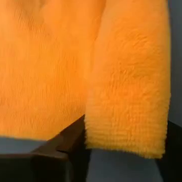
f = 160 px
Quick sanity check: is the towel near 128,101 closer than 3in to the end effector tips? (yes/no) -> yes
